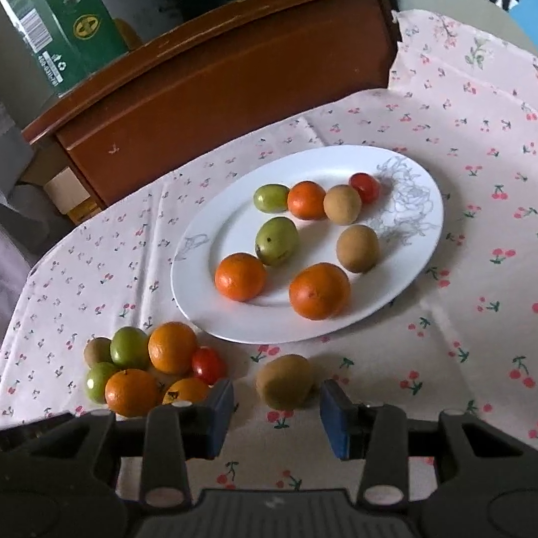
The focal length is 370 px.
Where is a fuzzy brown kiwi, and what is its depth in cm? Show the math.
Location: (284, 381)
Edge pixels: (266, 404), (307, 359)
Size in the image = √((307 − 266)² + (404 − 359)²) = 61 px
True size ≈ 3.0 cm
Distance from the camera = focal length × true size ÷ size in the image = 370 × 3.0 ÷ 61 = 18.2 cm
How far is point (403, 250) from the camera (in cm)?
21.0
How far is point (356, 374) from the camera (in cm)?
18.1
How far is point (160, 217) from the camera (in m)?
0.381
